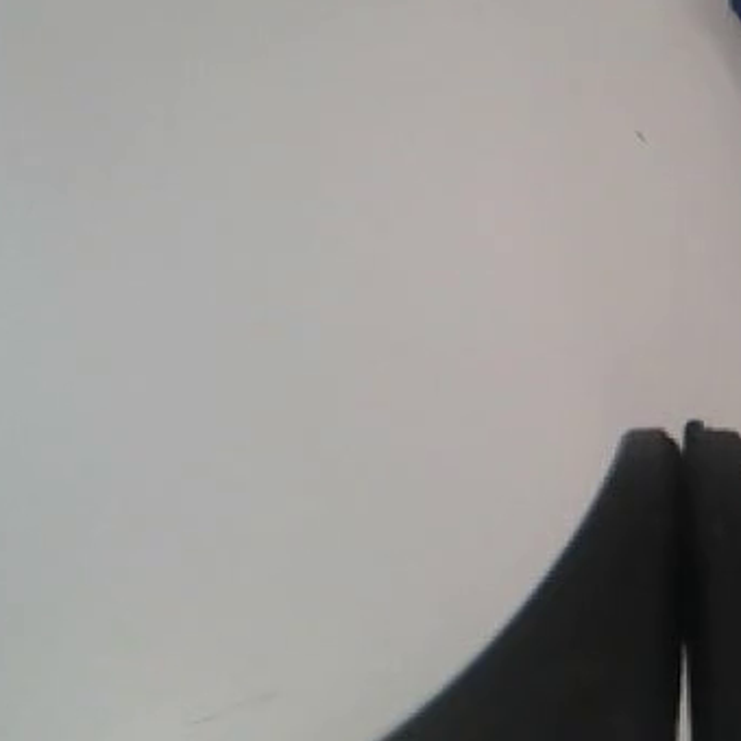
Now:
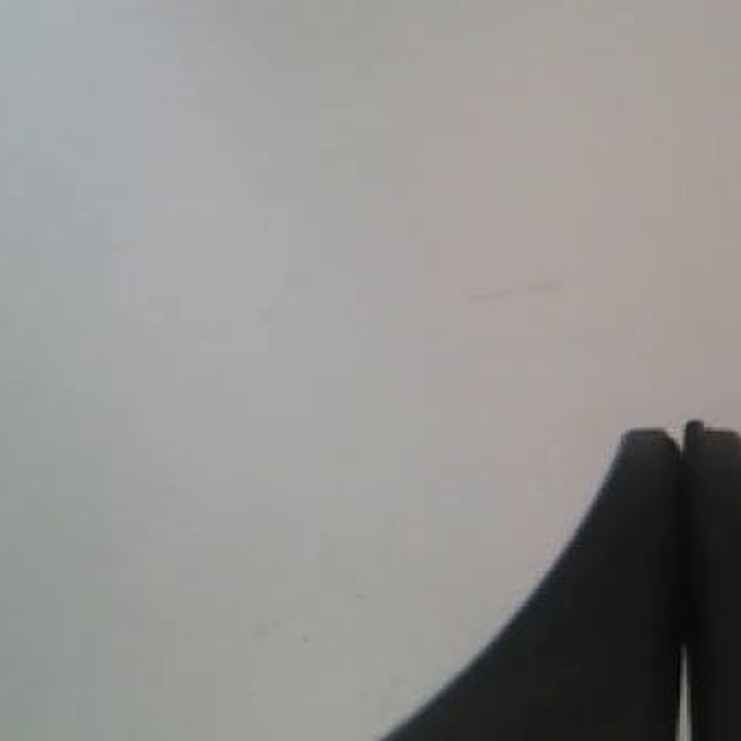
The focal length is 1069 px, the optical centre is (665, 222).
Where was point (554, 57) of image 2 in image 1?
[247, 406]
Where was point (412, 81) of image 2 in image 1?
[100, 457]
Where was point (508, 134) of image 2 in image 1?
[210, 515]
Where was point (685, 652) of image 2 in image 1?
on the gripper
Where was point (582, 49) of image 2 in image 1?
[275, 391]
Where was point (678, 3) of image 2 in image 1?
[366, 320]
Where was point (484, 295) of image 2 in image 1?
[208, 726]
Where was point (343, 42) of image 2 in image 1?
[16, 410]
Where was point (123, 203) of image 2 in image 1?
out of view
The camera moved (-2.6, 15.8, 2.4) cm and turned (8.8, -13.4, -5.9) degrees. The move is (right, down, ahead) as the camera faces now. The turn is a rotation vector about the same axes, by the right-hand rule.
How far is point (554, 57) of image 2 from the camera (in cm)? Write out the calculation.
Same point in image 1: (247, 406)
Lens distortion: small
Corrected for the turn = (247, 406) rotated by (-8.8, 13.4, 5.9) degrees = (482, 533)
Disparity in y = 533 - 57 = 476 px
Pixels from centre = 533 - 222 = 311 px
Depth = (focal length * move down - pixels from centre * move ahead) / disparity = (1069 * 15.8 - 311 * 2.4) / 476 = (16890.2 - 746.4) / 476 = 16143.8 / 476 = 33.9 cm
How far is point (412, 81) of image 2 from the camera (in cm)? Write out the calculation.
Same point in image 1: (100, 457)
Lens distortion: too large to triangulate
Depth ≈ 33.7 cm
